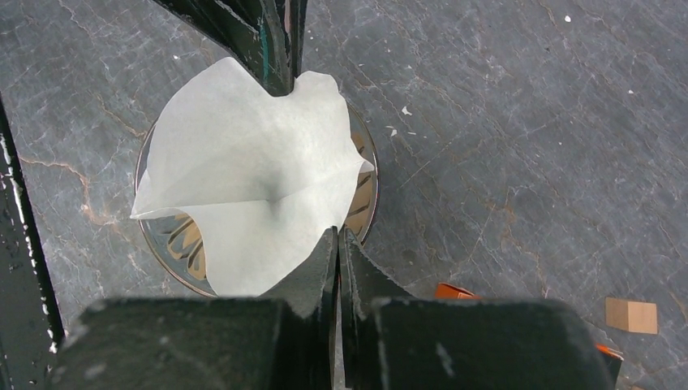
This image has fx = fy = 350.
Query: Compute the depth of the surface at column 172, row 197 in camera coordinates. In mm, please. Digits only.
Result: 156
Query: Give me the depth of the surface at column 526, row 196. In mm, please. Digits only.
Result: 331
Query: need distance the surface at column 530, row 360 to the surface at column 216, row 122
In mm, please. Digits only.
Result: 157
